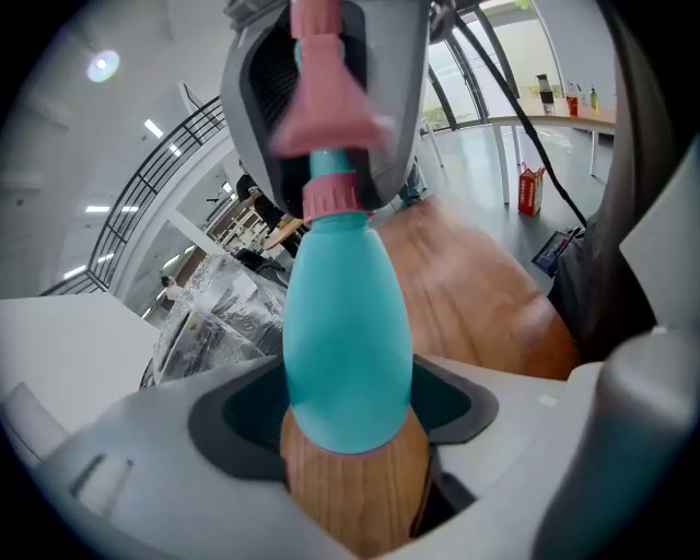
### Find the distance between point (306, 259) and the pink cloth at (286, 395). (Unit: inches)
Pink cloth not visible

### What distance is the pink collar at (329, 197) from the camera at (inches)?
2.1

